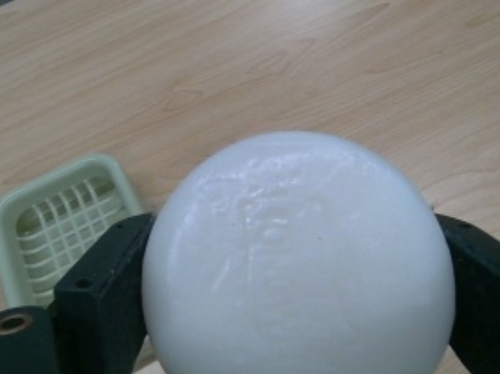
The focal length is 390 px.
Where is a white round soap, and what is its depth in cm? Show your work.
Position in the image: (297, 268)
Edges: (144, 281), (452, 281)
Span in pixels = 452 - 144 = 308 px
True span ~ 6.1 cm
Distance from the camera = focal length * true span / span in pixels = 390 * 6.1 / 308 = 7.7 cm
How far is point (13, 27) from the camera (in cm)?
33.4
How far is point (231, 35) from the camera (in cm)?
31.3
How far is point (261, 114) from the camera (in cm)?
28.1
